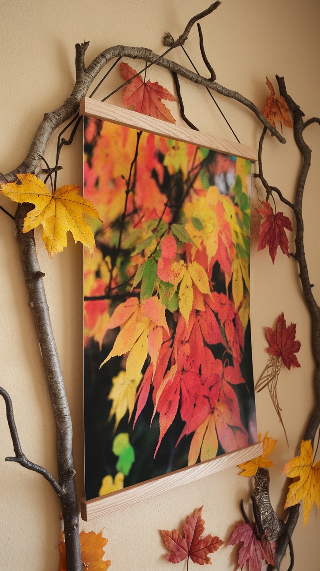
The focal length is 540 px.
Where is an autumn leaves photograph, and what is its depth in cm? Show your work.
Pixel: (164, 305)
Edge pixels: (161, 474), (164, 137)
Size in the image = sqrt((164 - 161)**2 + (474 - 137)**2) = 337 px
True size ~ 48.5 cm
Distance = focal length * true size / size in the image = 540 * 48.5 / 337 = 77.7 cm
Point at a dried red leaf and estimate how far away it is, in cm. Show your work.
Pixel: (191, 542)
Edge pixels: (165, 544), (223, 541)
Size in the image = sqrt((223 - 165)**2 + (544 - 541)**2) = 58 px
True size ~ 8.8 cm
Distance = focal length * true size / size in the image = 540 * 8.8 / 58 = 81.9 cm
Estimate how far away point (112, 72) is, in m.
0.771
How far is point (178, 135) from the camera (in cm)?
79.8
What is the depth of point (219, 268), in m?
0.861
